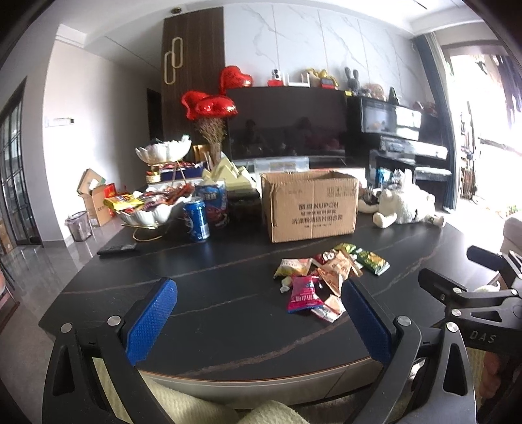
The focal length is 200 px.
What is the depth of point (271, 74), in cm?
147.5
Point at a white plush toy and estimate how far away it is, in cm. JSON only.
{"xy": [406, 205], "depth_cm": 50.2}
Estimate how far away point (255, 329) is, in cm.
26.6
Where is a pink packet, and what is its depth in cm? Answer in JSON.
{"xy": [303, 298], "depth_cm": 29.7}
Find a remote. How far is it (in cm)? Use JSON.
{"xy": [106, 250], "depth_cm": 46.2}
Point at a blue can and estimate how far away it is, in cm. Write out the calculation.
Position in the image: (196, 222)
Opposite edges: (192, 198), (199, 240)
Size in the image = sqrt((199 - 192)^2 + (240 - 198)^2) = 43 px
Actual size ≈ 11.2 cm
Distance = focal length * actual size / size in the image = 200 * 11.2 / 43 = 52.1 cm
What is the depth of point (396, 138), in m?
1.35
